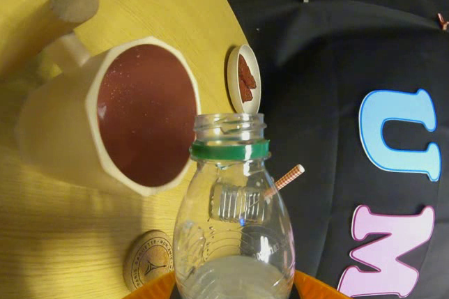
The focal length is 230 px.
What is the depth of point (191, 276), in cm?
9.1
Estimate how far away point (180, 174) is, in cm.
11.5
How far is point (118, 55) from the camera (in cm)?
6.3
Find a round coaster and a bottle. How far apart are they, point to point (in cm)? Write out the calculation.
Round coaster: at (148, 259), depth ~ 21.8 cm
Bottle: at (234, 230), depth ~ 8.5 cm
Gap in the image plane ~ 12.4 cm
Depth gap = 21.8 - 8.5 = 13.3 cm
Distance = sqrt(gap in the image plane**2 + depth gap**2) = sqrt(12.4**2 + 13.3**2) = 18.2 cm
